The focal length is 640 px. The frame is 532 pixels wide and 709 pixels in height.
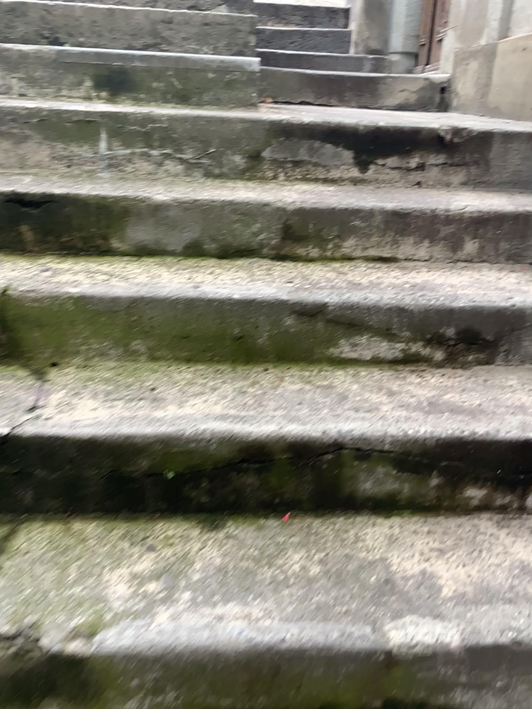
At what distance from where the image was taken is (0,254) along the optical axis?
59.1 inches

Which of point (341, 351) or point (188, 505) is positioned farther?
point (341, 351)

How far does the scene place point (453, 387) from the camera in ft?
4.44

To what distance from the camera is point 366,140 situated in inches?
72.9

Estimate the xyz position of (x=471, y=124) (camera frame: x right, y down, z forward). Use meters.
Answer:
(0.60, -0.67, 1.88)

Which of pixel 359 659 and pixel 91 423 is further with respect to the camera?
pixel 91 423

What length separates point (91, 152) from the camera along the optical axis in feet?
5.73

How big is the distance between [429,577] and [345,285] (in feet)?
2.23

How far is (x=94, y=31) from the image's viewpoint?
7.07ft

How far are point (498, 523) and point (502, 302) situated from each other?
503 mm

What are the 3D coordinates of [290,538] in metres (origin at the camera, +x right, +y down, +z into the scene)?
(0.04, 0.32, 1.13)

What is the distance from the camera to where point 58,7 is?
7.37ft

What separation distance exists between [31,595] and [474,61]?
276cm

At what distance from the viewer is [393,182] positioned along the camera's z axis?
1.77 m

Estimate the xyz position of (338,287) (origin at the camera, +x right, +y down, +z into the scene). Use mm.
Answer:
(165, -151, 1457)

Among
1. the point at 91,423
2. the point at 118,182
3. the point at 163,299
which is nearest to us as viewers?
the point at 91,423

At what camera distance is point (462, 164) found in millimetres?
1875

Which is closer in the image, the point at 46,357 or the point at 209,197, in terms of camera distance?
the point at 46,357

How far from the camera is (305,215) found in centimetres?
160

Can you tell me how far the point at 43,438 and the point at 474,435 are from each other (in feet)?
2.50

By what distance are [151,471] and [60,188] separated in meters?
0.82

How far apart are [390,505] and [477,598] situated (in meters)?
0.24

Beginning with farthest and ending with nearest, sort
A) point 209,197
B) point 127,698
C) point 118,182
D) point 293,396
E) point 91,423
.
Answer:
point 118,182
point 209,197
point 293,396
point 91,423
point 127,698
